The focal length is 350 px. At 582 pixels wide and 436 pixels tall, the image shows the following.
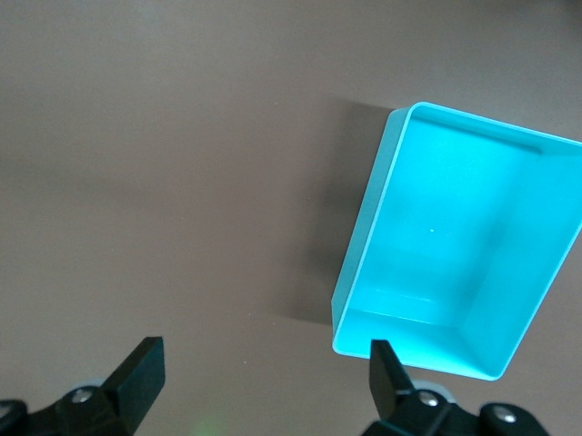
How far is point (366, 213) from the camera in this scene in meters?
0.446

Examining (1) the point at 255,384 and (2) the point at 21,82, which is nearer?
(2) the point at 21,82

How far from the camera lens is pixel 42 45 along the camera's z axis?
0.423 m

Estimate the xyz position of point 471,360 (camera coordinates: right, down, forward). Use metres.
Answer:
(0.257, 0.203, 0.502)

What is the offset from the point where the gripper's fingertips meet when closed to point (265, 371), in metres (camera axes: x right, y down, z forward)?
(-0.035, 0.194, 0.422)

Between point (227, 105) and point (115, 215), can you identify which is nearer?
point (227, 105)

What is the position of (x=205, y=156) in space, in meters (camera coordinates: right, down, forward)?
(-0.118, -0.084, 0.470)

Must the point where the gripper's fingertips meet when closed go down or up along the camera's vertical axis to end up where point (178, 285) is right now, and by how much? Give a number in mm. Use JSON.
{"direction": "down", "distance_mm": 40}

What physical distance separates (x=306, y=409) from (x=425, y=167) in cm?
45.4

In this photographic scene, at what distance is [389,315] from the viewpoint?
555mm

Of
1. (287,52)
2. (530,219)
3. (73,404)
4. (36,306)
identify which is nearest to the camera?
(73,404)

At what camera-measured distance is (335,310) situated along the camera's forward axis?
49.6cm

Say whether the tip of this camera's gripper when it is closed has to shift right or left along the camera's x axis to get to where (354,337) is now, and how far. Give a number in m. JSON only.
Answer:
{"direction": "right", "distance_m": 0.094}

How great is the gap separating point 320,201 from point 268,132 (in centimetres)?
11.8

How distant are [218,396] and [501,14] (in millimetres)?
695

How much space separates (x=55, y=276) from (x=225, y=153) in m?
0.320

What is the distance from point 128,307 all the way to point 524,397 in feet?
2.268

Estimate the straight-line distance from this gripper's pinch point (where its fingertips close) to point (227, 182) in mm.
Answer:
346

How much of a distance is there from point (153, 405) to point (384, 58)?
65.6 cm

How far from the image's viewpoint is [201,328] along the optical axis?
556mm

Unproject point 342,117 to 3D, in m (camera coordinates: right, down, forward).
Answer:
(0.064, -0.133, 0.459)

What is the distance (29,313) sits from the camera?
540 millimetres

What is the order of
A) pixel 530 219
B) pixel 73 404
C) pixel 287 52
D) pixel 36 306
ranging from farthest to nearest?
pixel 36 306, pixel 530 219, pixel 287 52, pixel 73 404

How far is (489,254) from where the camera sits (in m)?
0.525

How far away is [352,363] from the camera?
23.02 inches

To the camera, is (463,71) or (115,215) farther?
(115,215)

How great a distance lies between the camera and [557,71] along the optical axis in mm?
446
